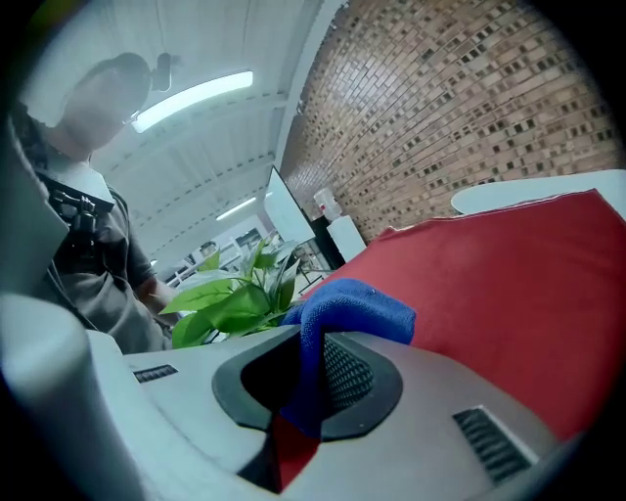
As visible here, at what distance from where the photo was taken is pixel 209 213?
4.007 metres

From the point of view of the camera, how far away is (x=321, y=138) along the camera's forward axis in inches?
66.15

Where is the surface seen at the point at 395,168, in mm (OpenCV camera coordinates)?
(789, -764, 1165)

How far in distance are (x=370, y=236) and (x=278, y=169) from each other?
2.716 m

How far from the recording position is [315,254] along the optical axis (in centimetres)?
300.1

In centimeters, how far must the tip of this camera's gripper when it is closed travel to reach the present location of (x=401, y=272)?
24.8

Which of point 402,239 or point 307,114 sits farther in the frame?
point 307,114

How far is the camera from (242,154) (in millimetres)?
2639

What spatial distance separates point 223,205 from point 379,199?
14.642ft

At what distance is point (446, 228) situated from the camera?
0.910 ft

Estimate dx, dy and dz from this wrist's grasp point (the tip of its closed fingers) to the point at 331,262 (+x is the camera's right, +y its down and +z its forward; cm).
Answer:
(37.0, 16.5, 253.3)

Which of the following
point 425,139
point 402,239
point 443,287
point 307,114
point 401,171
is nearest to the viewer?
point 443,287

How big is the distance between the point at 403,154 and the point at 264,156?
3.234 meters

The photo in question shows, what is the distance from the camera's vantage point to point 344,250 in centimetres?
205.5

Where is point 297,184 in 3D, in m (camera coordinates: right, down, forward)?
(-0.272, -1.378, 2.912)

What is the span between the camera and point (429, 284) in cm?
18.9

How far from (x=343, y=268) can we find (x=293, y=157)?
271.7 centimetres

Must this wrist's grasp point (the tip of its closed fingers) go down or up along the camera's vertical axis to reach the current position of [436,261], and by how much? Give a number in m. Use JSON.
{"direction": "up", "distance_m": 0.033}

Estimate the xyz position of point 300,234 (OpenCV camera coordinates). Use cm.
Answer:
(-13.2, -21.1, 189.9)

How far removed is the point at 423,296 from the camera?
18.0 cm

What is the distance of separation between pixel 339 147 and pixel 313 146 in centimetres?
54.3

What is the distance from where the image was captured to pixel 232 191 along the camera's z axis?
3.731m

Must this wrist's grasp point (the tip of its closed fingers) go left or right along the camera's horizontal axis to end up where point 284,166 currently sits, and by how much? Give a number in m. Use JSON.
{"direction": "left", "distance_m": 0.582}

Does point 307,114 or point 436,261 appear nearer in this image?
point 436,261

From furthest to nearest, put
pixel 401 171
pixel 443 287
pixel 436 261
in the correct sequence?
pixel 401 171, pixel 436 261, pixel 443 287

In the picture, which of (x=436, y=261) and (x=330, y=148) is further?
(x=330, y=148)

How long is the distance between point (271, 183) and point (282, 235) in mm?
1041
